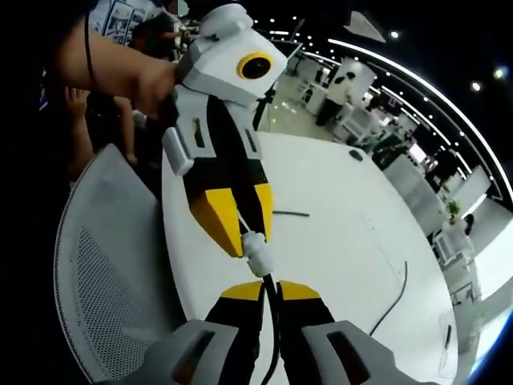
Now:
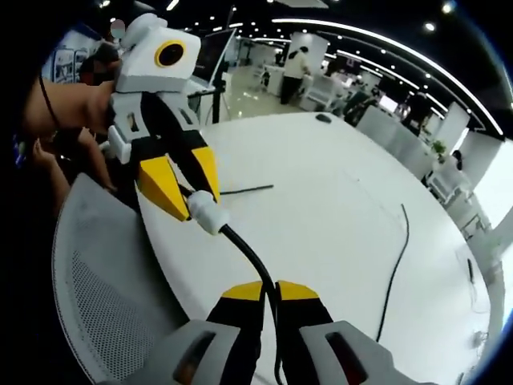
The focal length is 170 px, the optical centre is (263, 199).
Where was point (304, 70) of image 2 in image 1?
[347, 98]
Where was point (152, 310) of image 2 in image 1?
[151, 304]
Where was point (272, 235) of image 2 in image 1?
[286, 263]
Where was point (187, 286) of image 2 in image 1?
[194, 291]
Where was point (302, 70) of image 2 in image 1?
[345, 98]
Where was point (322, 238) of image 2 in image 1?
[329, 277]
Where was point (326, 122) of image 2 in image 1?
[358, 159]
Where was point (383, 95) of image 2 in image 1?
[414, 143]
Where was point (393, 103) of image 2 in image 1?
[421, 154]
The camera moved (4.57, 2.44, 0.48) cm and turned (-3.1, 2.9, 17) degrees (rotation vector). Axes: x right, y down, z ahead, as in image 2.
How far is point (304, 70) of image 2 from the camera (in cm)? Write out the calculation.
In image 1: (347, 98)
Lens distortion: too large to triangulate
Depth by eye ≈ 251.8 cm
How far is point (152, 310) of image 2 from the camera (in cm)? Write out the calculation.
In image 1: (151, 304)
Lens distortion: too large to triangulate
Depth by eye ≈ 18.1 cm
